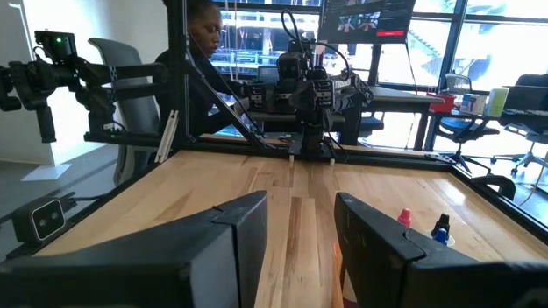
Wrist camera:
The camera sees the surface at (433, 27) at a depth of 2850 millimetres.
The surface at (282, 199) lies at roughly 543 millimetres from the camera.
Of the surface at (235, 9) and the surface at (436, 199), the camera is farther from the surface at (235, 9).
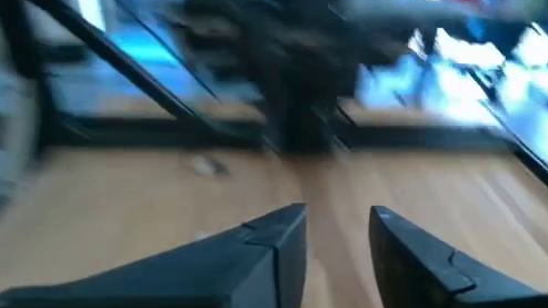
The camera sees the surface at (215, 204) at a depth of 454 millimetres.
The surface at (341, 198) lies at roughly 472 millimetres from the camera.
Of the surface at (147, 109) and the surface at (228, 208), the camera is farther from the surface at (147, 109).
